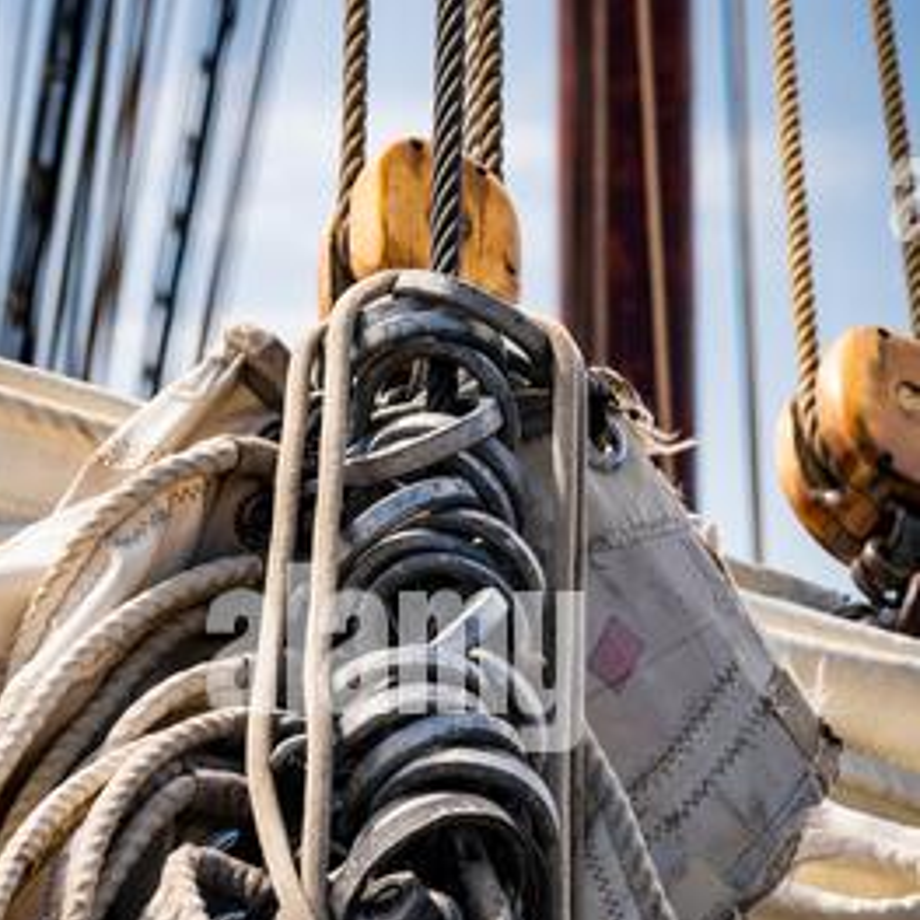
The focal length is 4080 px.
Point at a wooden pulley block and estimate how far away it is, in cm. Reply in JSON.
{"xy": [411, 225], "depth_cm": 285.2}
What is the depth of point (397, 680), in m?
2.293
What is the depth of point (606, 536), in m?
2.602
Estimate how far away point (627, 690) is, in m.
2.578
